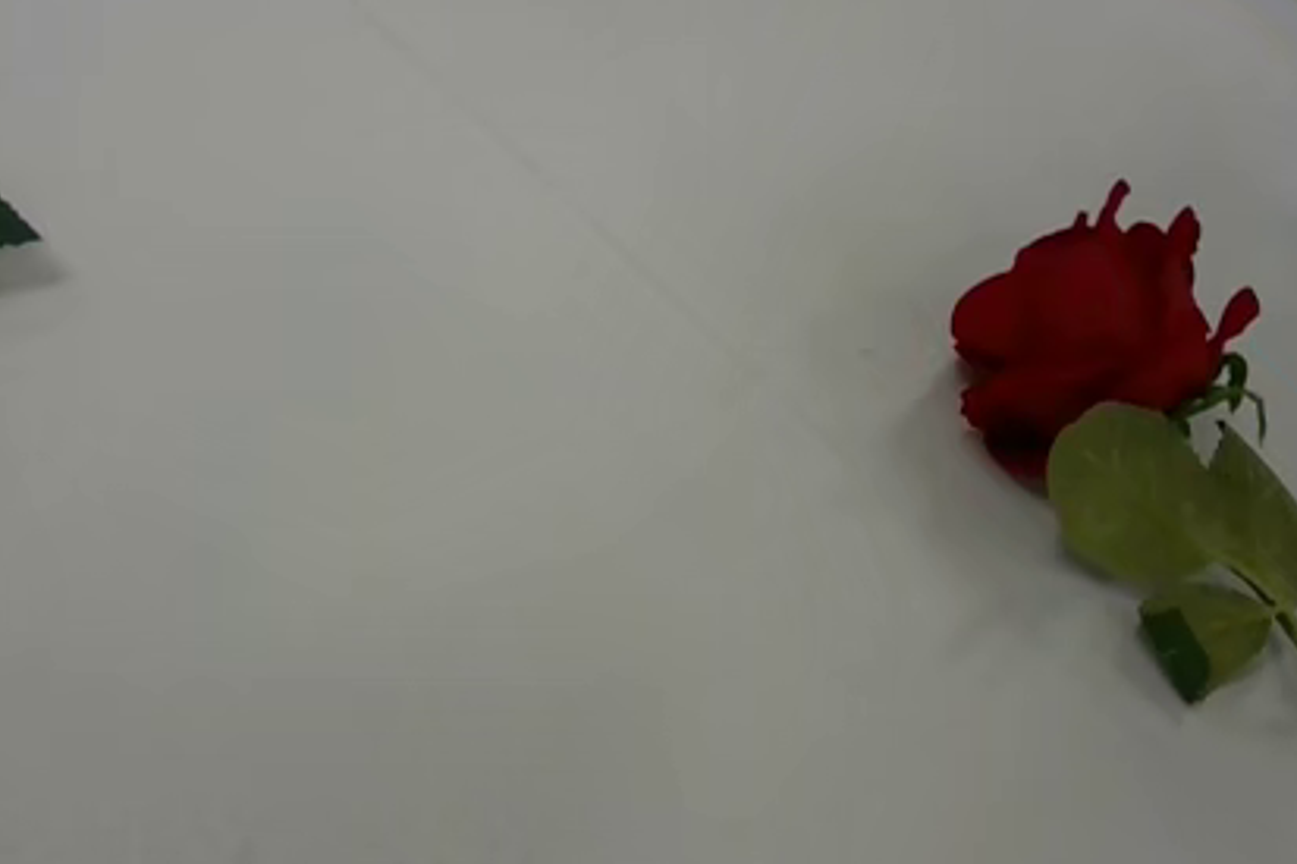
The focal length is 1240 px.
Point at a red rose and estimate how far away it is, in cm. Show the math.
Position in the image: (1066, 325)
Edge pixels: (968, 420), (1190, 267)
Span in pixels = √((1190 - 968)² + (420 - 267)²) = 270 px
Real span ≈ 7.3 cm
Distance from the camera = focal length × real span / span in pixels = 1240 × 7.3 / 270 = 33.5 cm
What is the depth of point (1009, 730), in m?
0.318
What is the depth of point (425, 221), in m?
0.340
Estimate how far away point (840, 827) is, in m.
0.289
